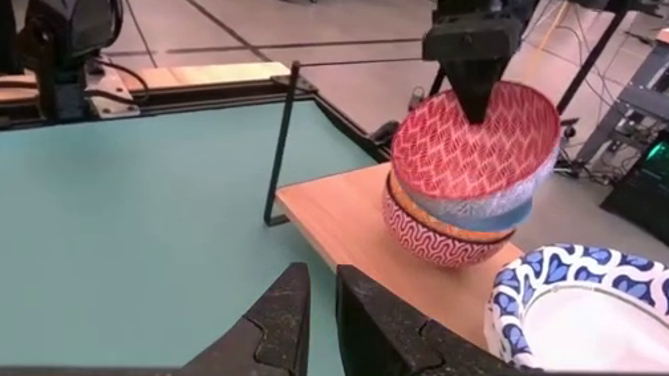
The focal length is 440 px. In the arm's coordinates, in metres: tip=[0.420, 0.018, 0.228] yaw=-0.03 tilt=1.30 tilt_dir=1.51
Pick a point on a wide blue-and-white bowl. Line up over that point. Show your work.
Wide blue-and-white bowl: pixel (629, 278)
Spot straight below the gripper: below the picture
Offset right in the picture ≈ 0.278 m
Offset up in the picture ≈ 0.161 m
Picture right, in the arm's axes = (cos(yaw), sin(yaw)) = (cos(-0.03), sin(-0.03)) = (1.000, -0.030)
Picture up, in the arm's axes = (-sin(yaw), cos(yaw)) = (0.030, 1.000)
Move = offset right × picture right + offset up × picture up = 0.278 × (1.000, -0.030) + 0.161 × (0.030, 1.000) = (0.283, 0.153) m
New position = tip + move = (0.420, 0.018) + (0.283, 0.153) = (0.703, 0.171) m
Length of the move = √(0.283² + 0.153²) = 0.322 m
Lined up already (within 0.02 m)? 0.322 ≥ 0.02, so no
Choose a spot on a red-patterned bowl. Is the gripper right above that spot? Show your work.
Red-patterned bowl: pixel (470, 168)
Spot straight below the gripper: below the picture
Offset right in the picture ≈ 0.153 m
Offset up in the picture ≈ 0.227 m
Picture right, in the arm's axes = (cos(yaw), sin(yaw)) = (cos(-0.03), sin(-0.03)) = (1.000, -0.030)
Picture up, in the arm's axes = (-sin(yaw), cos(yaw)) = (0.030, 1.000)
Move = offset right × picture right + offset up × picture up = 0.153 × (1.000, -0.030) + 0.227 × (0.030, 1.000) = (0.160, 0.222) m
New position = tip + move = (0.420, 0.018) + (0.160, 0.222) = (0.580, 0.240) m
Length of the move = √(0.160² + 0.222²) = 0.274 m
Lined up (within 0.02 m)? 0.274 ≥ 0.02, so no
